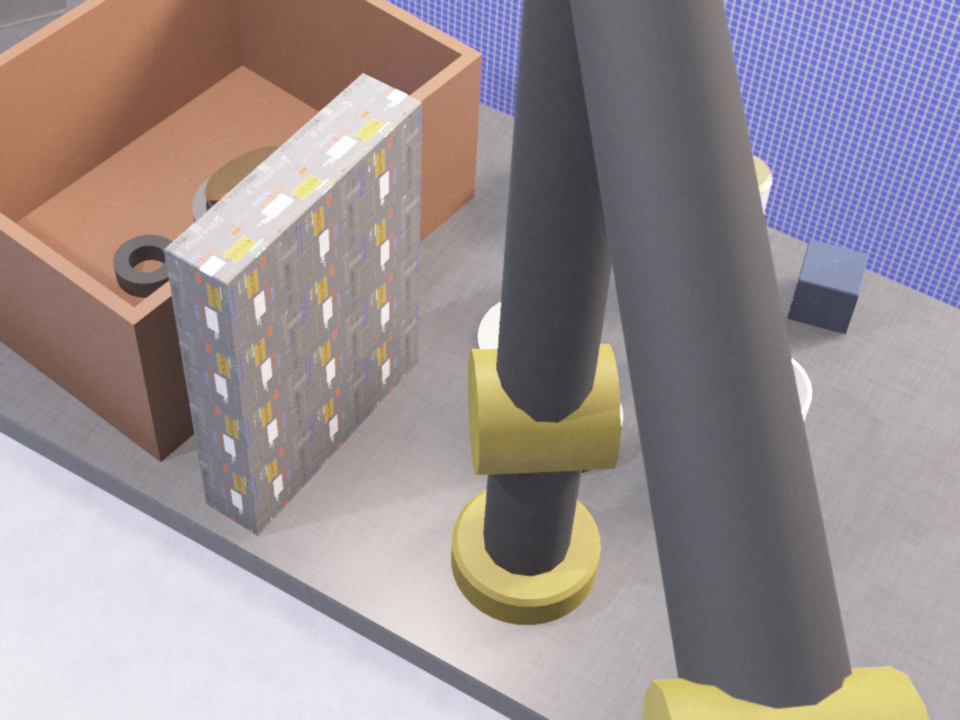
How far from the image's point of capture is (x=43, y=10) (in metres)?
1.59

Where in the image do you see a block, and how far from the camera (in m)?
(828,286), 1.347 m

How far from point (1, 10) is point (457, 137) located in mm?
512

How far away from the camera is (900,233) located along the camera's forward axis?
1859 mm

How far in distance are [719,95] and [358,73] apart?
0.84 metres

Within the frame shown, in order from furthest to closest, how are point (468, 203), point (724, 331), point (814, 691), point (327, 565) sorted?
point (468, 203)
point (327, 565)
point (724, 331)
point (814, 691)

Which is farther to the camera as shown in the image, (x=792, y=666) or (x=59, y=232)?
(x=59, y=232)

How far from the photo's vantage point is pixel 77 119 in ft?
4.65

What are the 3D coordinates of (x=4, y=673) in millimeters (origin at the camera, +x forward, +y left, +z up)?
(2139, 644, -425)

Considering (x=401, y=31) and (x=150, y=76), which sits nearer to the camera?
(x=401, y=31)

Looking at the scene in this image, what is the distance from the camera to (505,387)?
1023 millimetres

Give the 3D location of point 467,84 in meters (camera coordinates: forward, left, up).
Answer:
(1.348, 0.011, 0.235)

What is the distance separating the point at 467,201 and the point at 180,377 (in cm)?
36.4

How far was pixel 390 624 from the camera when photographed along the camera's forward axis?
118.2 centimetres

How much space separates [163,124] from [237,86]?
0.09 metres

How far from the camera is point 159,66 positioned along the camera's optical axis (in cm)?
147.0

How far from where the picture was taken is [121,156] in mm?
1483

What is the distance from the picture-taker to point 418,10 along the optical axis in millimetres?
2033
